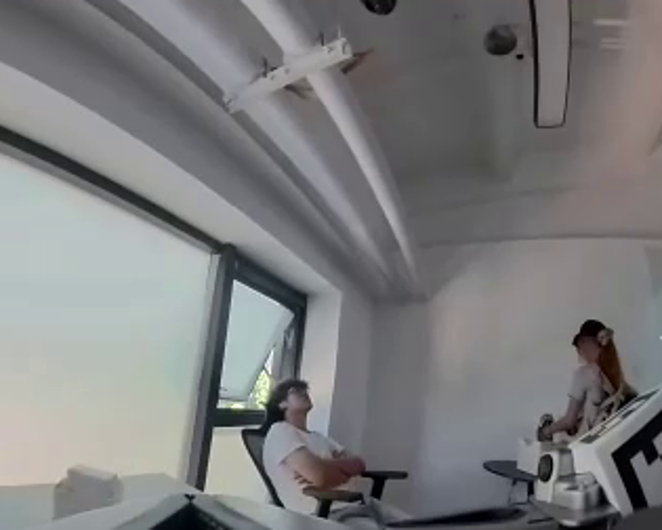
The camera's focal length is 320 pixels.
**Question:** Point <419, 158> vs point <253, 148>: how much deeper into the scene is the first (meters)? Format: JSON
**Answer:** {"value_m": 1.87}

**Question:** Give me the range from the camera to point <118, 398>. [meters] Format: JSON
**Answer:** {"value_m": 0.94}

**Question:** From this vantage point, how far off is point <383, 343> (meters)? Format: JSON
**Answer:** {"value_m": 2.92}

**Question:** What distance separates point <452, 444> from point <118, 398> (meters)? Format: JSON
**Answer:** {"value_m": 2.53}

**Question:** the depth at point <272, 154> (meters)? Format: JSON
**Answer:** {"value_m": 1.35}

